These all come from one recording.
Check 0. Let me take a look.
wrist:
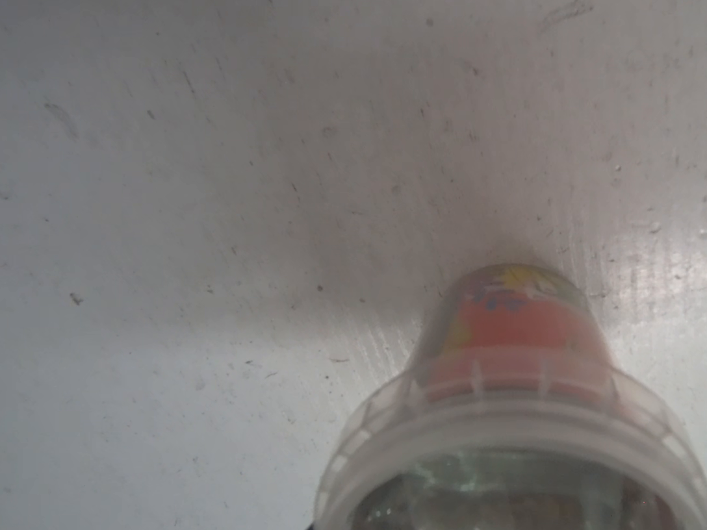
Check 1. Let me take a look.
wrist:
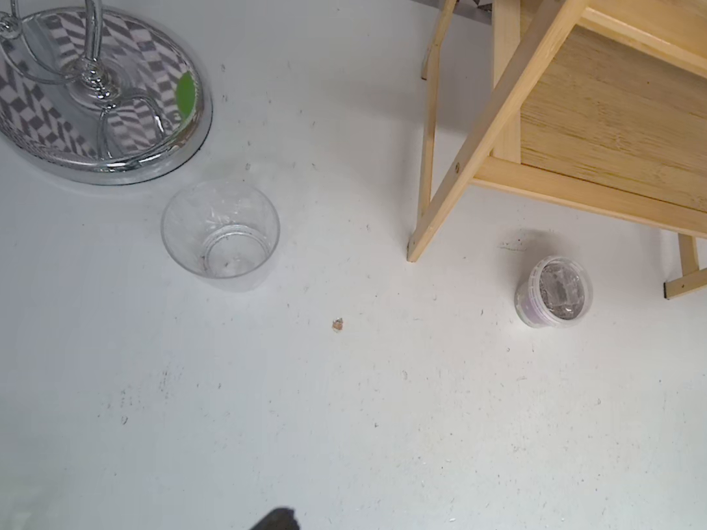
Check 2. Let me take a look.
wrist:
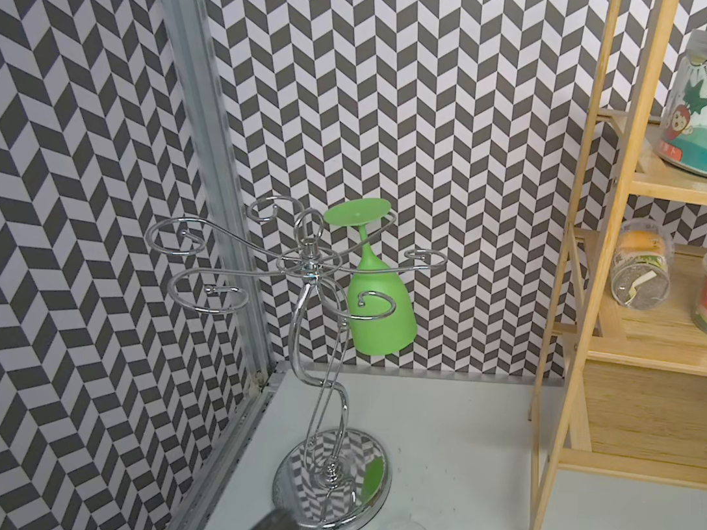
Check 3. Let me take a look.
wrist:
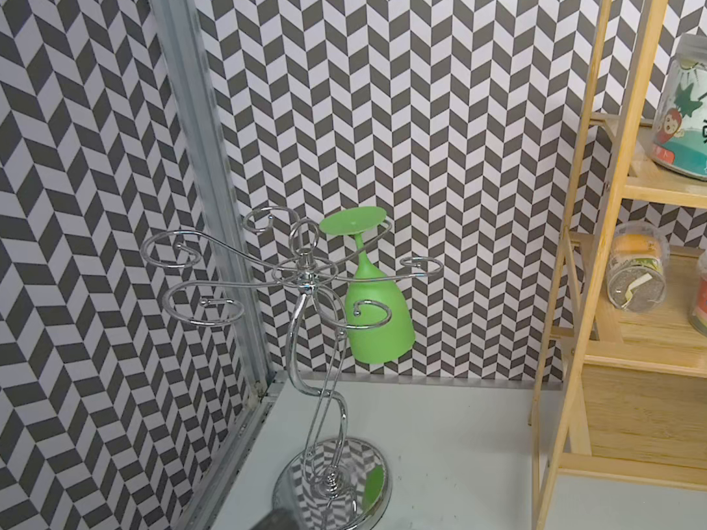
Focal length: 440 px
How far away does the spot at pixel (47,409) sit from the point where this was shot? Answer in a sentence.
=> From the lens, the spot at pixel (47,409) is about 19.2 inches away.
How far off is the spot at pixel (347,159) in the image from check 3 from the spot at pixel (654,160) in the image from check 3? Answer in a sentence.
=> A straight line from the spot at pixel (654,160) in the image from check 3 to the spot at pixel (347,159) in the image from check 3 would be 16.5 inches long.
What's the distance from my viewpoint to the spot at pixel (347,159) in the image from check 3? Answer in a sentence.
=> The spot at pixel (347,159) in the image from check 3 lies at roughly 25.0 inches from the camera.
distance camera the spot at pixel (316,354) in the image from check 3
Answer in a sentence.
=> Relative to the camera, the spot at pixel (316,354) in the image from check 3 sits at a depth of 31.8 inches.
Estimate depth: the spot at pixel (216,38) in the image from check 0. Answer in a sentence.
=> Measured from the camera, the spot at pixel (216,38) in the image from check 0 is 4.6 inches away.
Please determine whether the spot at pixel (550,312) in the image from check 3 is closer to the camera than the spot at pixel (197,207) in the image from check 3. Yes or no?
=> Yes.
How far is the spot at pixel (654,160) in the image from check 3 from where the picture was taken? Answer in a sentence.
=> Relative to the camera, the spot at pixel (654,160) in the image from check 3 sits at a depth of 11.3 inches.
